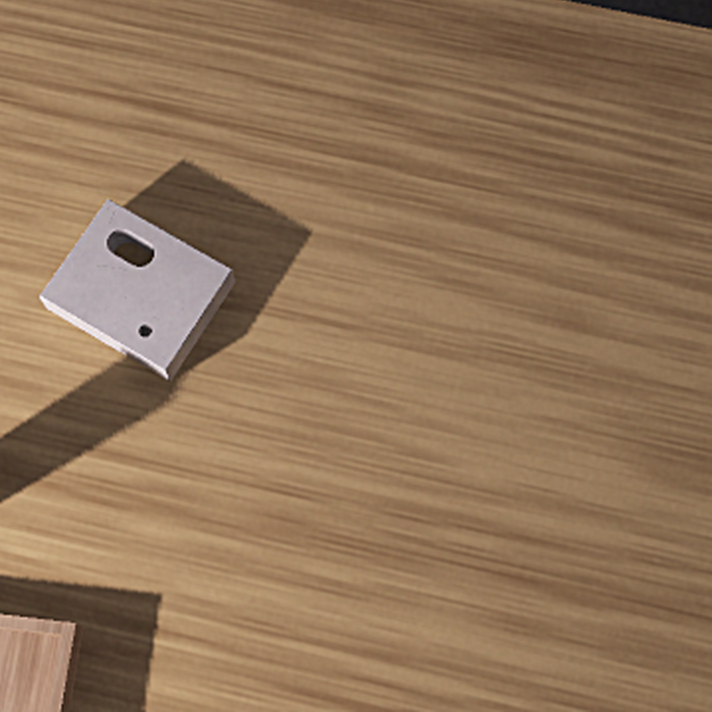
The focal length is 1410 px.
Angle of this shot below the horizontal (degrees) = 74°
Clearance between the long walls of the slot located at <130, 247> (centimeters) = 1.6 cm
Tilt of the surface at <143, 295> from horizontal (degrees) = 0°
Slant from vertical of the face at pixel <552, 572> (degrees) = 90°
